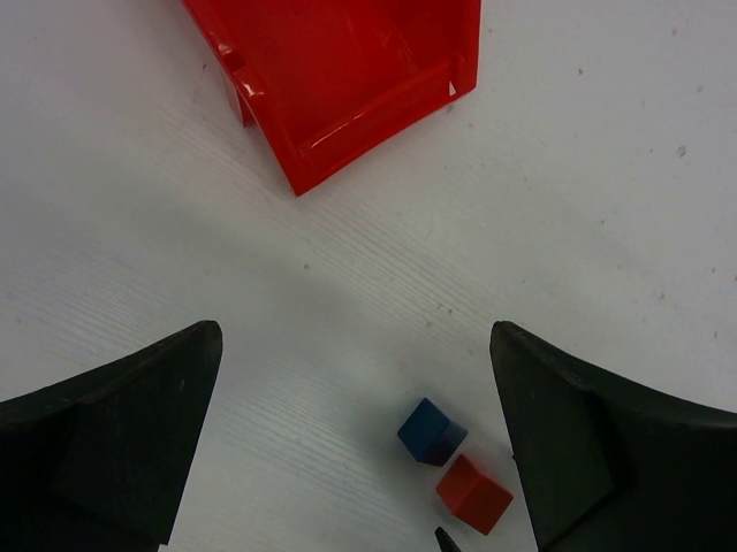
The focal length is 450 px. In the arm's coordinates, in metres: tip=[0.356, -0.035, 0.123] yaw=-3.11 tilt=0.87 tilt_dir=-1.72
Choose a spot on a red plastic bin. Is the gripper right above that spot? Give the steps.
Red plastic bin: pixel (346, 81)
Going straight down, the gripper lands at: (316, 322)
Gap right in the picture ≈ 0.014 m
Gap up in the picture ≈ 0.140 m
Picture right, in the arm's axes = (cos(yaw), sin(yaw)) = (cos(-3.11), sin(-3.11)) = (-1.000, -0.032)
Picture up, in the arm's axes = (-sin(yaw), cos(yaw)) = (0.032, -1.000)
Move = gap right × picture right + gap up × picture up = 0.014 × (-1.000, -0.032) + 0.140 × (0.032, -1.000) = (-0.010, -0.140) m
Goal = tip + move = (0.356, -0.035) + (-0.010, -0.140) = (0.346, -0.175) m
Distance to move = √((-0.010)² + (-0.140)²) = 0.140 m
Lined up (within 0.02 m)? 0.140 ≥ 0.02, so no
